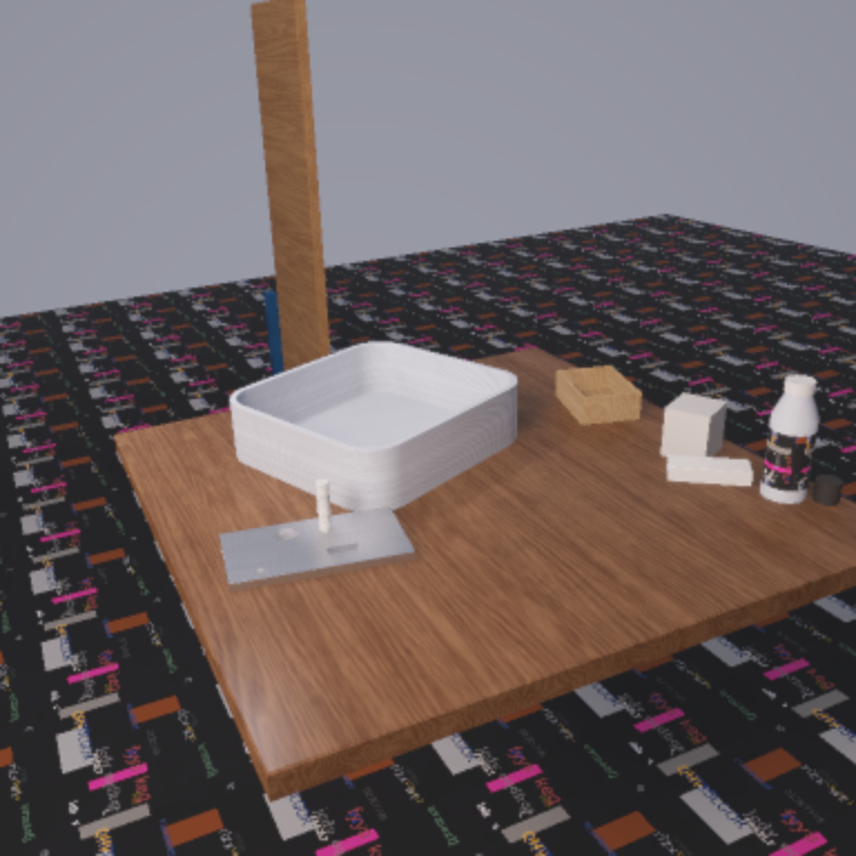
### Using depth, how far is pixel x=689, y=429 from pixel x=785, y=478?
0.132 m

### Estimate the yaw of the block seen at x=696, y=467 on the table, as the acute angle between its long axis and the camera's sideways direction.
11°

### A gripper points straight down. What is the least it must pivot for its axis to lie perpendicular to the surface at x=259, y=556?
0°

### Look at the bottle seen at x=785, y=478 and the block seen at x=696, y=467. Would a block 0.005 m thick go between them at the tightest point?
yep

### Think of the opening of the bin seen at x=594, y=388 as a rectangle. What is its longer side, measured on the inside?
0.103 m

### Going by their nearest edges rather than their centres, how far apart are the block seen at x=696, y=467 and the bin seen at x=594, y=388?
0.146 m

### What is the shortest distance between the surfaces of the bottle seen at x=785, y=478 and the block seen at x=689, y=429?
0.074 m

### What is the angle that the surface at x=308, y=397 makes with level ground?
90°

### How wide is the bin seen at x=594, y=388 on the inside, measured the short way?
0.074 m

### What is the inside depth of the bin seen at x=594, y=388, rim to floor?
0.035 m

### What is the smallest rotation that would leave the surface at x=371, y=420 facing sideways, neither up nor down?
90°

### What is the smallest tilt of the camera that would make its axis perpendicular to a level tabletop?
66°

